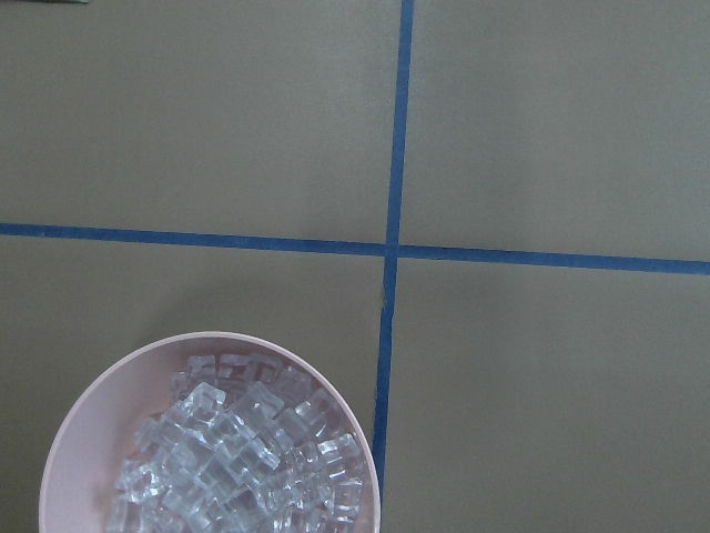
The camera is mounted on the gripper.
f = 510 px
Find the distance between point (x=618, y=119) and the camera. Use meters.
approximately 0.412 meters
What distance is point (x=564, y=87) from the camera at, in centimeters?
approximately 41.8 centimeters
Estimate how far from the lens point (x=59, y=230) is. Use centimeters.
approximately 42.9 centimeters
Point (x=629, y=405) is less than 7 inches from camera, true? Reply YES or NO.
NO
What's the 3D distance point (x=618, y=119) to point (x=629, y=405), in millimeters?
approximately 224 millimeters
